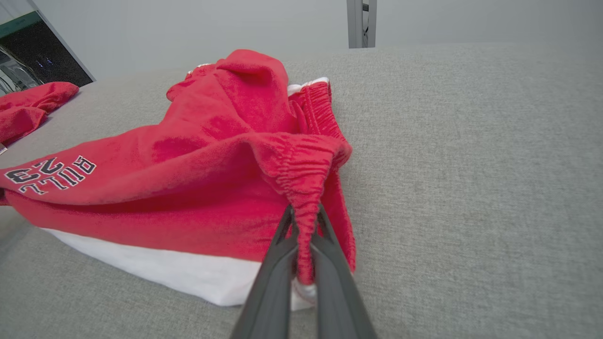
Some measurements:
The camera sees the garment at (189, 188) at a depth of 12.7 centimetres.
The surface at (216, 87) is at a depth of 17.7 centimetres.
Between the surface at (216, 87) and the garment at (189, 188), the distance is 8.9 centimetres.
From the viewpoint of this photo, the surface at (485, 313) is 9.8 centimetres away.
